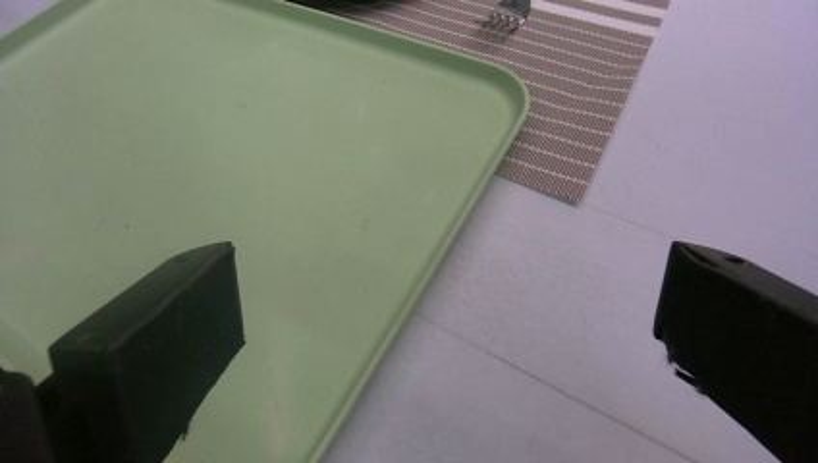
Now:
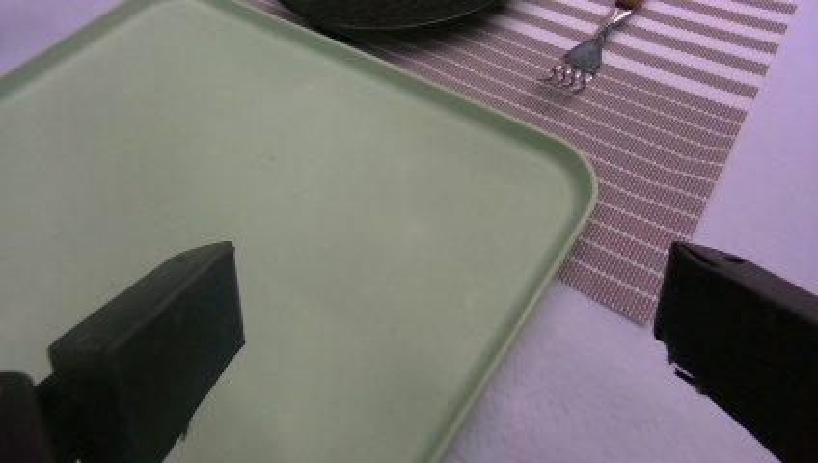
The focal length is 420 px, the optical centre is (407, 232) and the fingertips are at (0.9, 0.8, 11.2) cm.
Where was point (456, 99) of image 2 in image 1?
[404, 43]
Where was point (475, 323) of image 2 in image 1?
[432, 215]
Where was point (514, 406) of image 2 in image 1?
[470, 277]
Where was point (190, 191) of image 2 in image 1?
[169, 141]
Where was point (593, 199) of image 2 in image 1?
[525, 108]
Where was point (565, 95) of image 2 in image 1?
[501, 36]
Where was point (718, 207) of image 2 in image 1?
[632, 110]
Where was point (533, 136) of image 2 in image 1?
[473, 65]
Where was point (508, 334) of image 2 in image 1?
[457, 220]
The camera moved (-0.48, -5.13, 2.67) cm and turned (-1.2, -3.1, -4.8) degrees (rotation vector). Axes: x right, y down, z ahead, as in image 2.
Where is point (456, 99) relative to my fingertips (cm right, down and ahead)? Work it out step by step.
Same point in image 1: (404, 43)
Lens distortion: small
Corrected for the turn = (404, 43) rotated by (1.2, 3.1, 4.8) degrees = (443, 33)
Disparity in y = 33 − 99 = -66 px
Pixels from centre = 33 − 232 = -199 px
Depth = (focal length × move down − pixels from centre × move ahead) ÷ disparity = (420 × (-5.13) − (-199) × 2.67) ÷ (-66) = (-2154.6 − (-531.33)) ÷ (-66) = -1623.27 ÷ (-66) = 24.6 cm
Right of the camera = (x − centre x) × depth ÷ focal length = (456 − 407) × 24.6 ÷ 420 = 2.9 cm
Down from the camera = (y − centre y) × depth ÷ focal length = (99 − 232) × 24.6 ÷ 420 = -7.8 cm
Offset = (right, down, depth) − fingertips = (2.9, -7.8, 24.6) − (0.9, 0.8, 11.2) = (2.0, -8.6, 13.4) cm
Is that point where the fingertips would close? no
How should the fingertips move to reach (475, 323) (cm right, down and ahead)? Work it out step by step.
Same point in image 1: (432, 215)
Lens distortion: small
Corrected for the turn = (432, 215) rotated by (1.2, 3.1, 4.8) degrees = (457, 209)
Disparity in y = 209 − 323 = -114 px
Pixels from centre = 209 − 232 = -23 px
Depth = (focal length × move down − pixels from centre × move ahead) ÷ disparity = (420 × (-5.13) − (-23) × 2.67) ÷ (-114) = (-2154.6 − (-61.41)) ÷ (-114) = -2093.19 ÷ (-114) = 18.4 cm
Right of the camera = (x − centre x) × depth ÷ focal length = (475 − 407) × 18.4 ÷ 420 = 3.0 cm
Down from the camera = (y − centre y) × depth ÷ focal length = (323 − 232) × 18.4 ÷ 420 = 4.0 cm
Offset = (right, down, depth) − fingertips = (3.0, 4.0, 18.4) − (0.9, 0.8, 11.2) = (2.1, 3.2, 7.2) cm
Is that point where the fingertips would close? no
